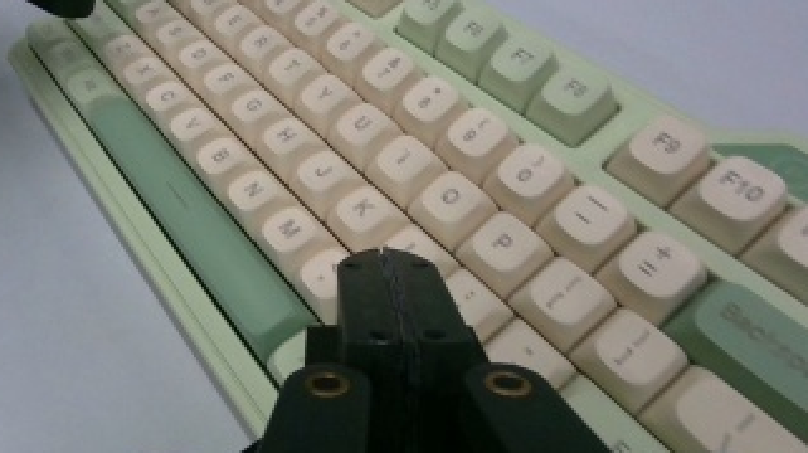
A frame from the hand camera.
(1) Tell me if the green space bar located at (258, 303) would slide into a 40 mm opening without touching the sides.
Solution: Yep
